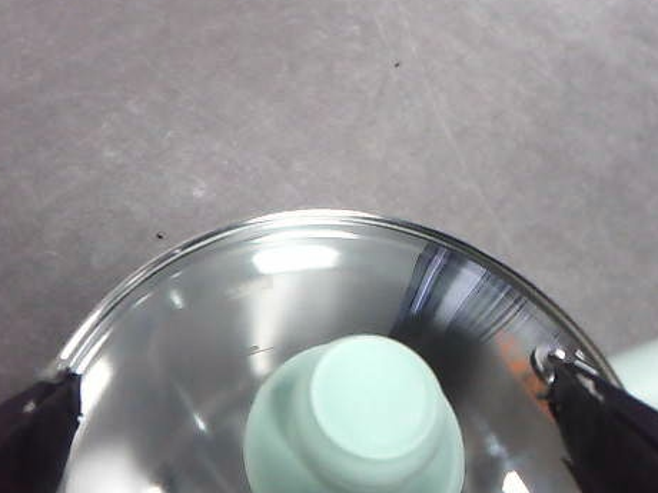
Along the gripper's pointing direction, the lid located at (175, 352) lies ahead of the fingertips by 4.9 centimeters.
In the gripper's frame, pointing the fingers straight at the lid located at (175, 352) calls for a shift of 4.0 centimeters to the left and 2.2 centimeters down.
